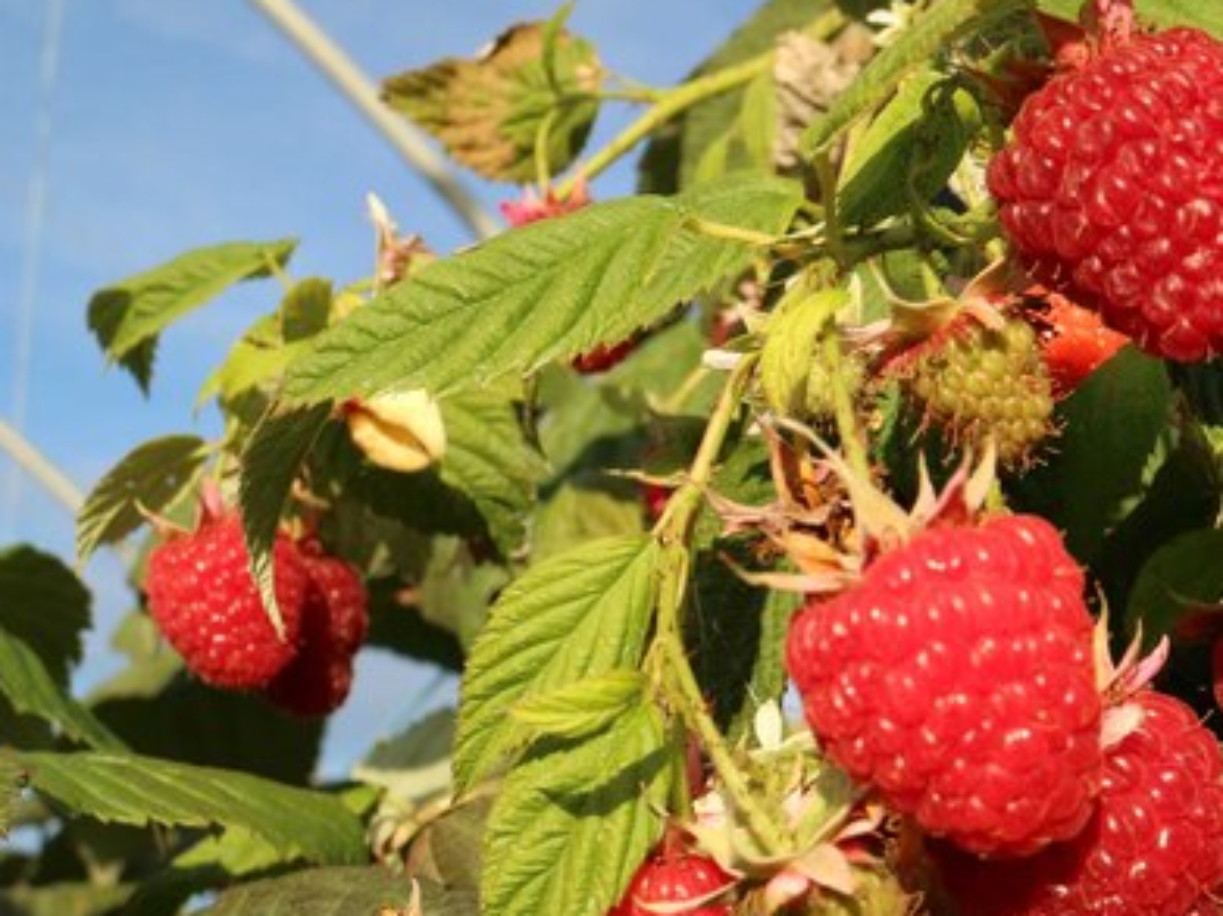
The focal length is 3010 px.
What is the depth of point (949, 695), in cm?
19.6
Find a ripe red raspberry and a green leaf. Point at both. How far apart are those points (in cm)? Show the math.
Ripe red raspberry: pixel (961, 686), depth ≈ 19.6 cm
Green leaf: pixel (542, 292), depth ≈ 23.4 cm
Gap in the image plane ≈ 4.2 cm
Depth gap = 23.4 - 19.6 = 3.8 cm
Total distance = √(gap in the image plane² + depth gap²) = √(4.2² + 3.8²) = 5.7 cm
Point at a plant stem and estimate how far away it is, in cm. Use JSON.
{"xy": [677, 595], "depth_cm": 22.4}
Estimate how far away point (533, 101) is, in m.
0.361
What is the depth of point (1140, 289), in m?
0.205
